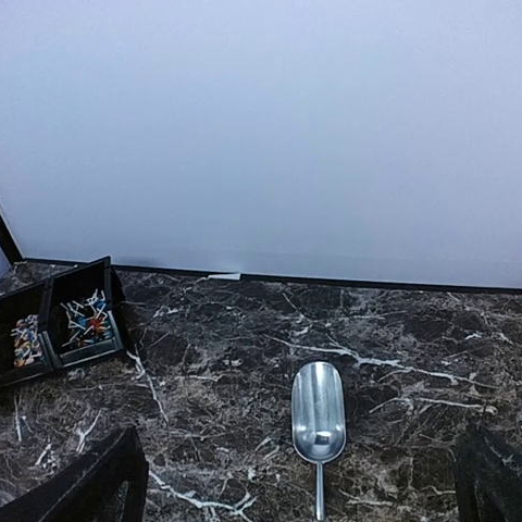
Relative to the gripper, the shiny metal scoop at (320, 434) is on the right.
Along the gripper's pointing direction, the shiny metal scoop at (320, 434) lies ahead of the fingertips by 0.191 meters.
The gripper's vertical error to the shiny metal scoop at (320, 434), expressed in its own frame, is 0.237 meters down.
